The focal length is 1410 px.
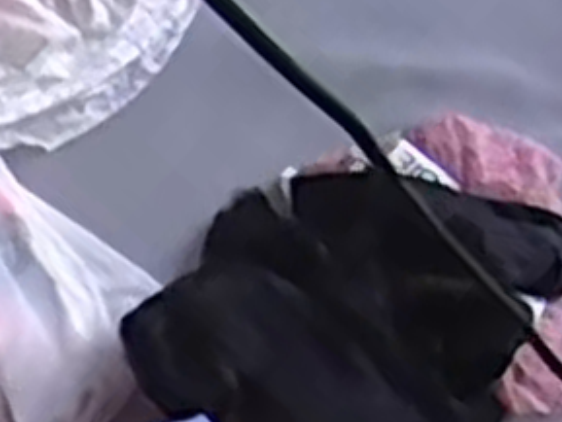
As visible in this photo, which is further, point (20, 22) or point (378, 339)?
point (20, 22)

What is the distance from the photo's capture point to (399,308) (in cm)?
107.2

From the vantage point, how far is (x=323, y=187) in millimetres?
1149

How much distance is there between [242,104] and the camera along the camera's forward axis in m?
1.203

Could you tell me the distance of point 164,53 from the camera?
1.262m

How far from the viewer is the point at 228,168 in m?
1.200

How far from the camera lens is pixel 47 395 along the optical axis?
40.31 inches

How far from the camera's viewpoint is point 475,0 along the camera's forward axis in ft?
4.118

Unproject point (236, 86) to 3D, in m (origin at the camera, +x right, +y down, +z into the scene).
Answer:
(-0.038, -0.107, 1.200)

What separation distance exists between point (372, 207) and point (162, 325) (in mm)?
195

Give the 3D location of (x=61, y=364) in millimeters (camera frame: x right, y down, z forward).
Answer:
(-161, 112, 1038)

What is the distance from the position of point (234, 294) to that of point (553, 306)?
244mm

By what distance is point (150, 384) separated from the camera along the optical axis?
1044 mm

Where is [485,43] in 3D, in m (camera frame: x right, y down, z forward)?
(0.185, -0.152, 1.275)

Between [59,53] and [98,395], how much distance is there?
343 mm

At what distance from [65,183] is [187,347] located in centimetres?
23.3

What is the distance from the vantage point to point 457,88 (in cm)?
119.4

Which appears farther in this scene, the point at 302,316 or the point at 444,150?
the point at 444,150

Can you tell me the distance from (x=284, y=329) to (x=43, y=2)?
0.405 metres

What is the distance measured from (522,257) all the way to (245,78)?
287mm
